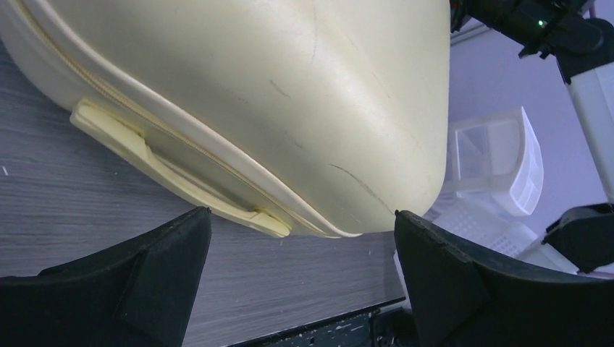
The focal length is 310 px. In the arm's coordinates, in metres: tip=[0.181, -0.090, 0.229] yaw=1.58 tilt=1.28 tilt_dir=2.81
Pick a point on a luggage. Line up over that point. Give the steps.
Luggage: at (289, 108)
Where the gripper would land: (126, 234)
Error right in the picture ≈ 0.005 m
Error up in the picture ≈ 0.061 m
Picture right, in the arm's axes = (cos(yaw), sin(yaw)) = (cos(1.58), sin(1.58)) = (-0.009, 1.000)
Picture up, in the arm's axes = (-sin(yaw), cos(yaw)) = (-1.000, -0.009)
Move = error right * picture right + error up * picture up = 0.005 * (-0.009, 1.000) + 0.061 * (-1.000, -0.009) = (-0.061, 0.004) m
Goal = tip + move = (0.181, -0.090) + (-0.061, 0.004) = (0.120, -0.086) m
Distance to move = sqrt((-0.061)^2 + 0.004^2) = 0.061 m
Already lined up (within 0.02 m)? 0.061 >= 0.02, so no
